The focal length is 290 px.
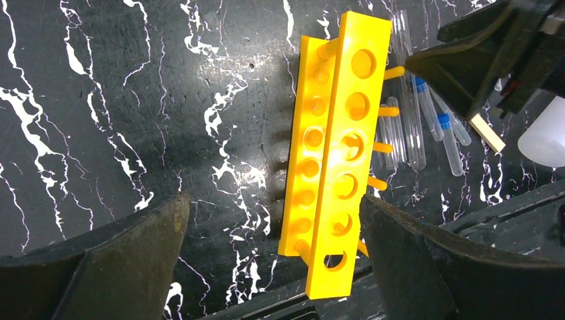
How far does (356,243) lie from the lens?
24.2 cm

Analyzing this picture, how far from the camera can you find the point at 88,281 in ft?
0.231

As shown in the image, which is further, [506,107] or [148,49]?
[148,49]

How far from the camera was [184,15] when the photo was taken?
0.856ft

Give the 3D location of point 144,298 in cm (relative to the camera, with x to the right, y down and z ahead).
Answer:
(-4.6, 4.7, 10.0)

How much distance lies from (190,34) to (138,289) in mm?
236

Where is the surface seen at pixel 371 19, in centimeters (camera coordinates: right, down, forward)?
(7.0, -10.6, 21.2)

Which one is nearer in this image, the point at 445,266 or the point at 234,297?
the point at 445,266

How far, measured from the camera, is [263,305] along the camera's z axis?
334mm

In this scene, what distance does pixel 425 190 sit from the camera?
0.365 meters

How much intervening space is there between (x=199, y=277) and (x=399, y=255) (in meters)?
0.258

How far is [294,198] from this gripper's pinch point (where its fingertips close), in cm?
15.7

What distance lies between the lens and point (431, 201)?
37.0cm

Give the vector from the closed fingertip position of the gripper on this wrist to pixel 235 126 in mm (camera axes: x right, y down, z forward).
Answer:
(-40, -54, 141)

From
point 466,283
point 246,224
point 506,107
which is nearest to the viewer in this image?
point 466,283

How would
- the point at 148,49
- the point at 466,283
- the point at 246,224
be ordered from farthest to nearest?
the point at 246,224
the point at 148,49
the point at 466,283

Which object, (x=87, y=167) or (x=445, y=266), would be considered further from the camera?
(x=87, y=167)

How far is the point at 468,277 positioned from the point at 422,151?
12.59 inches

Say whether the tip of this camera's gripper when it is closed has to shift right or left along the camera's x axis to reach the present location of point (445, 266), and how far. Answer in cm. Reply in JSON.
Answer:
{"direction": "right", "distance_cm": 4.6}

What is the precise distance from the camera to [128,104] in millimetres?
261

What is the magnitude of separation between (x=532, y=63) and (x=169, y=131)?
282 millimetres

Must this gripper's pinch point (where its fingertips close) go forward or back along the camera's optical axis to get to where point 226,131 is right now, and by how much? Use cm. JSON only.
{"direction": "forward", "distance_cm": 13.9}

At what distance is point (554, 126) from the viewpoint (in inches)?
13.87

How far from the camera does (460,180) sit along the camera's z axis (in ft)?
1.239

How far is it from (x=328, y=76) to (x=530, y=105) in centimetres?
30.7

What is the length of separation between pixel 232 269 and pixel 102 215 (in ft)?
0.465

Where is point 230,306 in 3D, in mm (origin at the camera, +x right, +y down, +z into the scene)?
(-52, 162, 323)
